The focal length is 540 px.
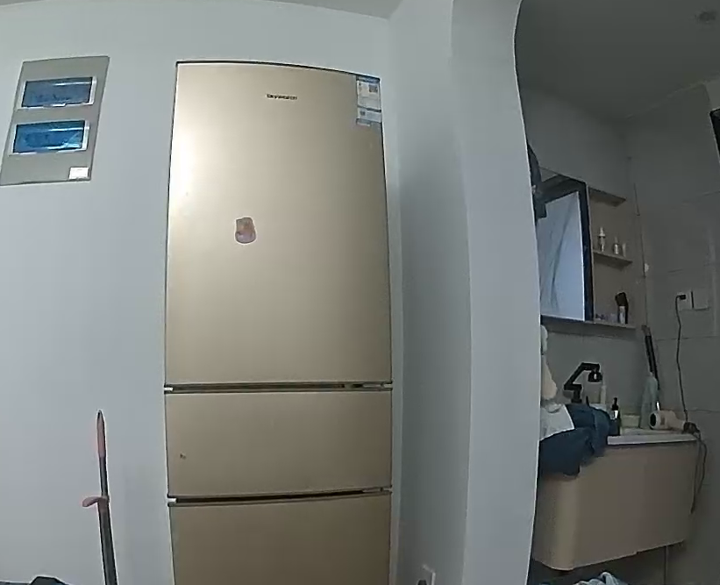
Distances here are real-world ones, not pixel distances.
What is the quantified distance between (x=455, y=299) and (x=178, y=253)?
30.73 inches

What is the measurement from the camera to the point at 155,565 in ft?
4.74

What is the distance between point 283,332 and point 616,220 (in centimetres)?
176.0

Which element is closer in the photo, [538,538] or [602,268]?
[538,538]

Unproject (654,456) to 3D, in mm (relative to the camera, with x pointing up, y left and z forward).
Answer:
(-486, -1008, 1565)

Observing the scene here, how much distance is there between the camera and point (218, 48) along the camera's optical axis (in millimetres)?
1818

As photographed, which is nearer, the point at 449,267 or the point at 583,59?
the point at 449,267

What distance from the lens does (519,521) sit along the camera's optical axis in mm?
1408

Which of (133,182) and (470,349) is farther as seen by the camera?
(133,182)

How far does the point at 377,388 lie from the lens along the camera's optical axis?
1.25m

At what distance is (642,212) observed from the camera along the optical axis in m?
2.31

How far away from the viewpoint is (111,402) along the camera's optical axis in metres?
1.50

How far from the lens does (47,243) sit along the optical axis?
1520 mm

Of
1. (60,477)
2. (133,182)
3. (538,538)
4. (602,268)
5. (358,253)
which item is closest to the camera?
(358,253)

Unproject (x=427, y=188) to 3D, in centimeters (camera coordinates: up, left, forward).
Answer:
(34.4, -22.0, 173.0)

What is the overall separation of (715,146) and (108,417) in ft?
8.40

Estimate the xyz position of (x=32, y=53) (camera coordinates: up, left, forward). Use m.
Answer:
(0.975, 1.144, 1.599)

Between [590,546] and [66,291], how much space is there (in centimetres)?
184.7

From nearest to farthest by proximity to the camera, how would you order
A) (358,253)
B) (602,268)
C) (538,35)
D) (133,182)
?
(358,253) < (133,182) < (538,35) < (602,268)

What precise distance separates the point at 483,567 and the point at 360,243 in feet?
3.11

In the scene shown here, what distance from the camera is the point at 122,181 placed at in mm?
1629

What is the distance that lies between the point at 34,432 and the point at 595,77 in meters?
2.58

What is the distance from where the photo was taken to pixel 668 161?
215.9 centimetres
